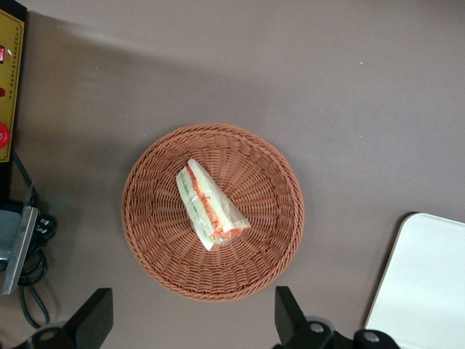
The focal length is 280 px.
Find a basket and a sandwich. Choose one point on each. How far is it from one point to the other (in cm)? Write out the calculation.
Basket: pixel (150, 217), depth ~ 49.4 cm
Sandwich: pixel (210, 205), depth ~ 40.1 cm
Difference across the image ~ 11.8 cm
Depth difference = 49.4 - 40.1 = 9.3 cm
Total distance = sqrt(difference across the image**2 + depth difference**2) = sqrt(11.8**2 + 9.3**2) = 15.0 cm
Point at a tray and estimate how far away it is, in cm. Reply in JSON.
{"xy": [425, 284], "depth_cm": 51.3}
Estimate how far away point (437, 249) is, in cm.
50.2
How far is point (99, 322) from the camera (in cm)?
12.7
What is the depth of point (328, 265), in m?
0.515
